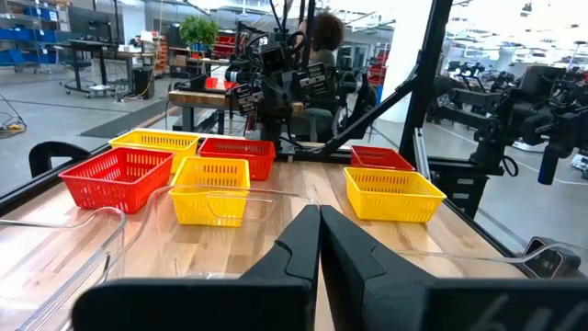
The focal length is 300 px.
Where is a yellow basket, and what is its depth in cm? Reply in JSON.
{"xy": [380, 196], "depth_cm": 49.6}
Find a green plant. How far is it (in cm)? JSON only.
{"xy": [198, 28], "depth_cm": 174.5}
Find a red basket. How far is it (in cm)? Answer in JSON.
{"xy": [111, 184], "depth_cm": 42.6}
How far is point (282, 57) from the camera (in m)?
0.612
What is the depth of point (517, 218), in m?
2.627
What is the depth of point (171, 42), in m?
4.566
